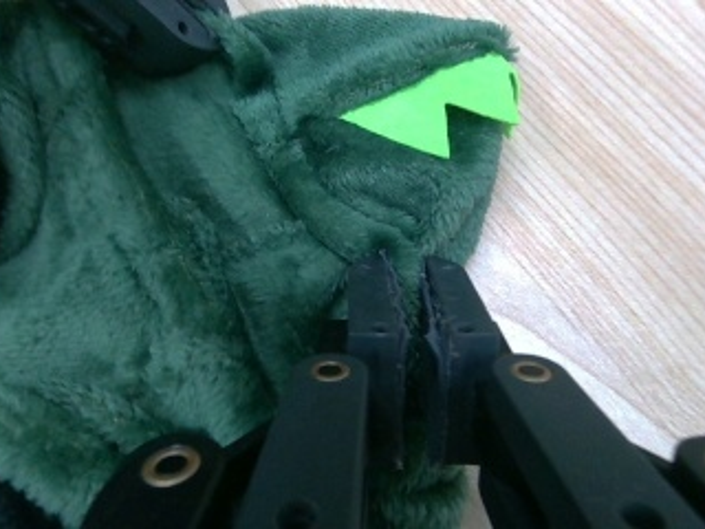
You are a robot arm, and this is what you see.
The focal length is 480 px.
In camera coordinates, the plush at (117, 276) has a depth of 8 cm.
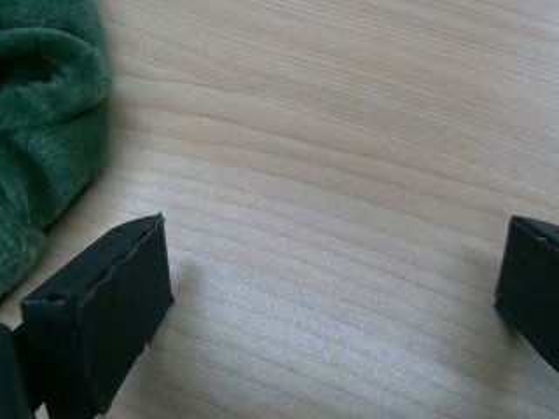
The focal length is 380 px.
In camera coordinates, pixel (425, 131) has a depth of 12 cm.
